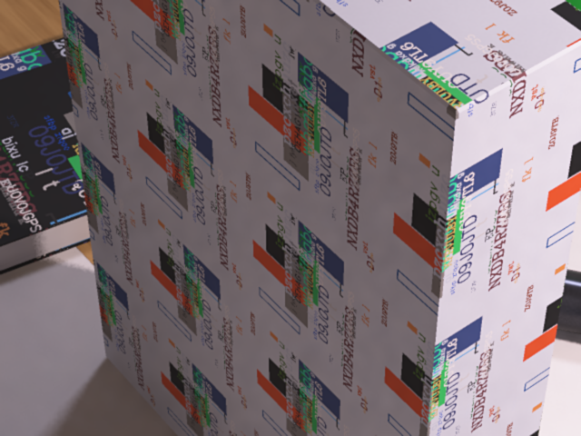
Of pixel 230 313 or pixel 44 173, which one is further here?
pixel 44 173

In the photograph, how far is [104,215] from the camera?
64.4 centimetres

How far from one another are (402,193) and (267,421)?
0.18 metres

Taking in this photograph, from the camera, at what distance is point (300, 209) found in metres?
0.50

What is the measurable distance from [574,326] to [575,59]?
30.7cm

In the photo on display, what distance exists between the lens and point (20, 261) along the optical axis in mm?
760

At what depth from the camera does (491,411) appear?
1.711ft

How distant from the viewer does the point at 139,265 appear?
25.11 inches

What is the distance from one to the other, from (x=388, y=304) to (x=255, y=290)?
8.4 centimetres

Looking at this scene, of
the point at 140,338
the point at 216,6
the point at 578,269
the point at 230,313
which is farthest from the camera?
the point at 578,269

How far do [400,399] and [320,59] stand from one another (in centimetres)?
11.5

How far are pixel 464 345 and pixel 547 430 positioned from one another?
226 millimetres

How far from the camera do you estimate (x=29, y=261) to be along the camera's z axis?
76.2cm

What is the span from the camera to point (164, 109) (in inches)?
21.67

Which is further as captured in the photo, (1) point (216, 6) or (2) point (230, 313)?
(2) point (230, 313)

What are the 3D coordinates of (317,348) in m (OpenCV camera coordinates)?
(0.009, 0.042, 0.539)

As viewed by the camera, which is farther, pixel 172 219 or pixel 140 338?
pixel 140 338

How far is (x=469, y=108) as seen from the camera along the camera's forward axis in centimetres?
41.0

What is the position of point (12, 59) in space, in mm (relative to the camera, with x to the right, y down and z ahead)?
(-139, -79, 833)

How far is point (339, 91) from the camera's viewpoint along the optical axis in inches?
17.70

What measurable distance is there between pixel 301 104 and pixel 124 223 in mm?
176

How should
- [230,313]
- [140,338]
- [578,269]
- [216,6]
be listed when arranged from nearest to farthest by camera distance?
[216,6] → [230,313] → [140,338] → [578,269]

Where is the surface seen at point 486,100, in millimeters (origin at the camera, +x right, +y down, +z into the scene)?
(49, -29, 413)
